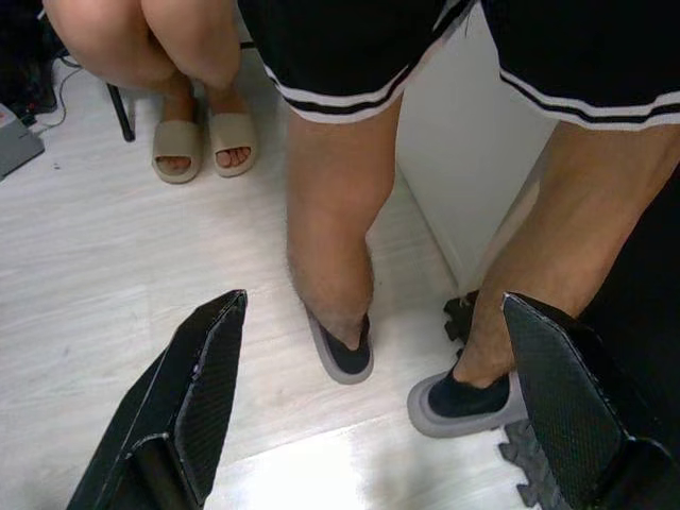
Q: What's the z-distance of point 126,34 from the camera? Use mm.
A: 636 millimetres.
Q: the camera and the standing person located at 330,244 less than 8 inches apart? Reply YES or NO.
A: NO.
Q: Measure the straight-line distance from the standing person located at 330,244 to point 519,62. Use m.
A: 0.233 metres.
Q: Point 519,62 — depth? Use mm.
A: 243 millimetres.
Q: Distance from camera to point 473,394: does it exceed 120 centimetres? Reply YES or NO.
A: NO.
